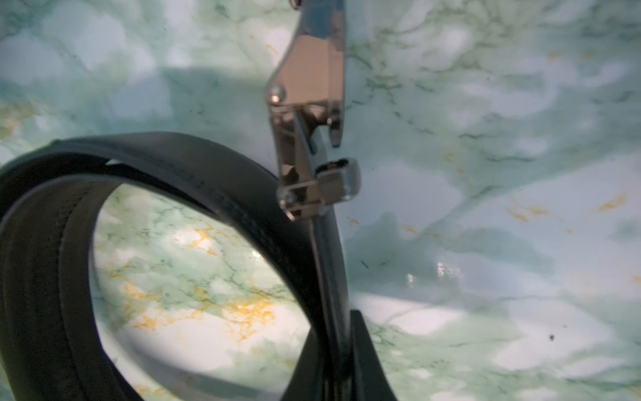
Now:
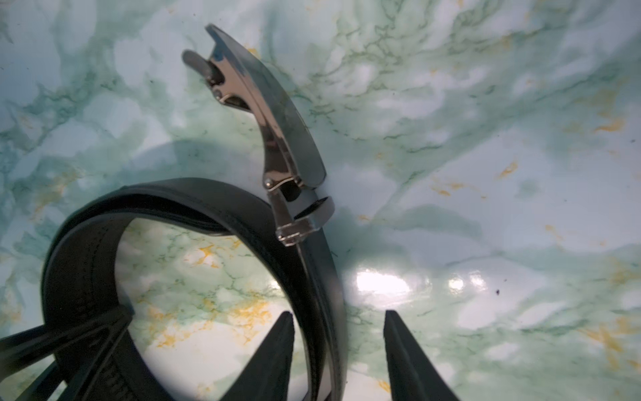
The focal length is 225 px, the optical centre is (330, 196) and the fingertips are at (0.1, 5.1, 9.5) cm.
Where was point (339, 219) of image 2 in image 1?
[378, 226]
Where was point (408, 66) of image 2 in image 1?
[519, 42]
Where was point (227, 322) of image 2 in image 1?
[221, 315]
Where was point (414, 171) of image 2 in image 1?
[490, 185]
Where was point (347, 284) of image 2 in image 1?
[373, 299]
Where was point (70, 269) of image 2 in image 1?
[24, 233]
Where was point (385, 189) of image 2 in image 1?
[446, 200]
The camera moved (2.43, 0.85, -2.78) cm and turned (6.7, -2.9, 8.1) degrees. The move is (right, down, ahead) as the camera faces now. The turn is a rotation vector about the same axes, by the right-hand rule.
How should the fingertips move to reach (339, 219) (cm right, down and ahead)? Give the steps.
Same point in image 1: (378, 226)
Lens distortion: small
Corrected for the turn = (378, 226) rotated by (-6.7, 2.9, -8.1) degrees = (397, 246)
Shift in x = 397 − 339 = 58 px
Pixels from centre = 397 − 330 = 67 px
Depth = (focal length × move right − pixels from centre × move ahead) / shift = (225 × 2.43 − 67 × (-2.78)) / 58 = (546.75 − (-186.26)) / 58 = 733.01 / 58 = 12.6 cm
Right of the camera = (x − centre x) × depth / focal length = (339 − 330) × 12.6 / 225 = 0.5 cm
Down from the camera = (y − centre y) × depth / focal length = (219 − 196) × 12.6 / 225 = 1.3 cm
Offset = (right, down, depth) − fingertips = (0.5, 1.3, 12.6) − (0.1, 5.1, 9.5) = (0.4, -3.8, 3.1) cm
Between the fingers? no
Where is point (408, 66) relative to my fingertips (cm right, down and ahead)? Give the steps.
Same point in image 1: (519, 42)
Lens distortion: small
Corrected for the turn = (519, 42) rotated by (-6.7, 2.9, -8.1) degrees = (502, 49)
Shift in x = 502 − 408 = 94 px
Pixels from centre = 502 − 330 = 172 px
Depth = (focal length × move right − pixels from centre × move ahead) / shift = (225 × 2.43 − 172 × (-2.78)) / 94 = (546.75 − (-478.16)) / 94 = 1024.91 / 94 = 10.9 cm
Right of the camera ≈ 3.8 cm
Down from the camera ≈ -5.9 cm
Offset = (right, down, depth) − fingertips = (3.8, -5.9, 10.9) − (0.1, 5.1, 9.5) = (3.7, -11.0, 1.4) cm
Between the fingers? no
